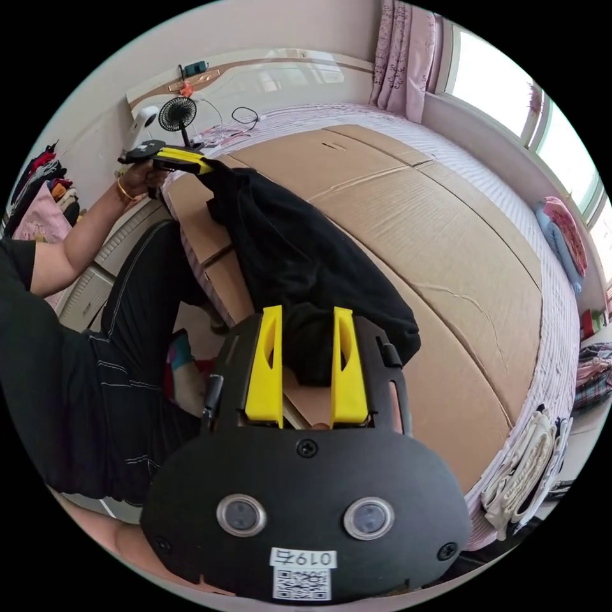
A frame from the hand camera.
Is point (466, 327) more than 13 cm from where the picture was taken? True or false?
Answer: true
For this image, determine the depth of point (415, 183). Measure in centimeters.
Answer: 45.6
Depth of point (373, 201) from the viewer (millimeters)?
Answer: 397
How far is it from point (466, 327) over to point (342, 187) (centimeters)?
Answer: 45.7
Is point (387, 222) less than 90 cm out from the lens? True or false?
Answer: true
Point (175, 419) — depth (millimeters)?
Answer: 331
